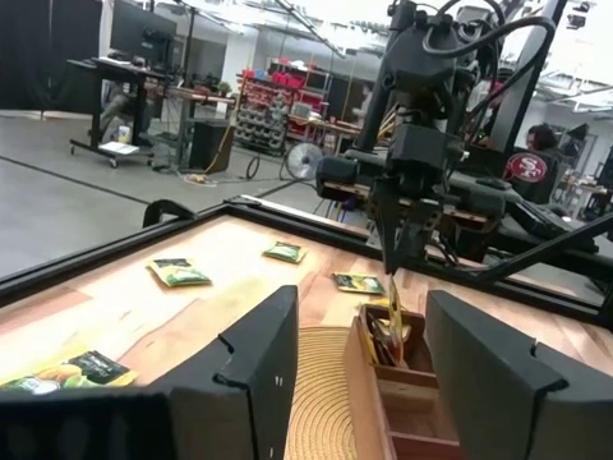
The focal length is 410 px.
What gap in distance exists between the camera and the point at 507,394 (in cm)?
6.6

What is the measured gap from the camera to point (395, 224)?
1.282ft

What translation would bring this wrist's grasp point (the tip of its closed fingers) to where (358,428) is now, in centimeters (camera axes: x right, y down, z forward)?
(2.5, 14.0, 22.0)

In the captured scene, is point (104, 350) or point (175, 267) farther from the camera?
point (175, 267)

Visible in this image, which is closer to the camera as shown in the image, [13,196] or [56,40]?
[13,196]

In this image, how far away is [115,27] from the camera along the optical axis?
3.65m

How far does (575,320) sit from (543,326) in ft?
0.33

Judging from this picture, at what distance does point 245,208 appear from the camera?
0.77m

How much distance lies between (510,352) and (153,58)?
4283 millimetres

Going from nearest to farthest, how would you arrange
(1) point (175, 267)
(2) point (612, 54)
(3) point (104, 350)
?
(3) point (104, 350), (1) point (175, 267), (2) point (612, 54)

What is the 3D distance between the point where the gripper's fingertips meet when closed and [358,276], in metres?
0.51

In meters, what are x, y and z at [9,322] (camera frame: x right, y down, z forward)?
(-0.265, 0.083, 0.382)

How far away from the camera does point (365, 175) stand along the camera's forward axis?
0.44 meters

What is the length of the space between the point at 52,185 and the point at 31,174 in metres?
0.25

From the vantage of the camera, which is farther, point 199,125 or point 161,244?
point 199,125

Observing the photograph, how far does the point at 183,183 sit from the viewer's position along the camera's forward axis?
10.782ft

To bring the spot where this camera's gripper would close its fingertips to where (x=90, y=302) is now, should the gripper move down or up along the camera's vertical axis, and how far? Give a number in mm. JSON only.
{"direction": "down", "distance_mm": 54}

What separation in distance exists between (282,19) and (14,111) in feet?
8.96

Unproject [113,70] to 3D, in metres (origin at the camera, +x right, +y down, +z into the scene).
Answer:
(-1.630, -1.345, 3.590)

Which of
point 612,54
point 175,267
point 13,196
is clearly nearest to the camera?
point 175,267

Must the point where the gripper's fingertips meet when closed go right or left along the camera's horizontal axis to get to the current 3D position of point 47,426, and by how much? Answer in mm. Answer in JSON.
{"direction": "left", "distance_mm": 39}

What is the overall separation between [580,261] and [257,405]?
92.2 cm

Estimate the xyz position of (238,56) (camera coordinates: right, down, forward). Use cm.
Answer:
(-74.6, -191.3, 463.0)

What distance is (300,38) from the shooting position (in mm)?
4508

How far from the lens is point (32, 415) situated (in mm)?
37

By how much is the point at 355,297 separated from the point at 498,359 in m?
0.50

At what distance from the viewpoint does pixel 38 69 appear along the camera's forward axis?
3.84 metres
